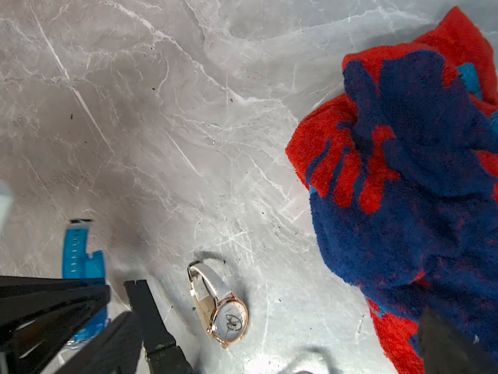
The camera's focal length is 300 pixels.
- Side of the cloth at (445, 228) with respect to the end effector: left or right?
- Right.
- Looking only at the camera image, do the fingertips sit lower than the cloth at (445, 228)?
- Yes.
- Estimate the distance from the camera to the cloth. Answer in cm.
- 16.0 centimetres.
